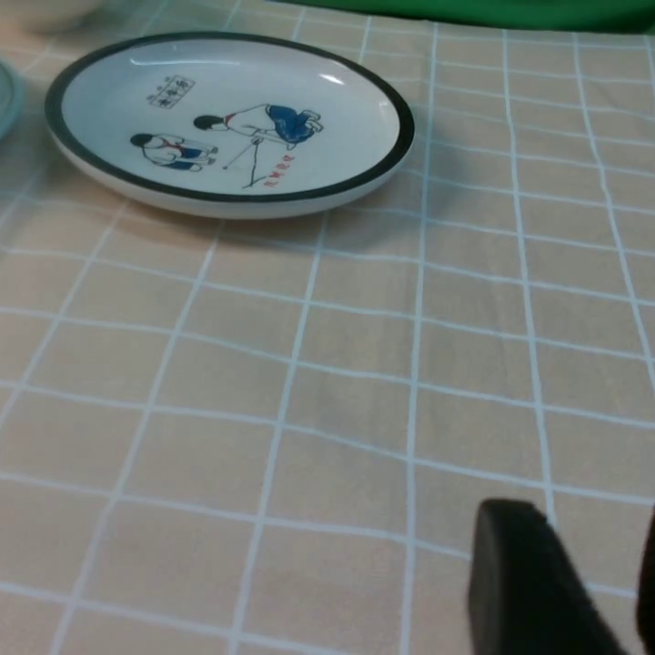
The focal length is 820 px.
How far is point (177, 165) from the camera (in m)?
0.427
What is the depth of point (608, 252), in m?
0.412
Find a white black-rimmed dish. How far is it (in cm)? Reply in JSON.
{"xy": [226, 125], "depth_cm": 46.2}
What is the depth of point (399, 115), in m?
0.452
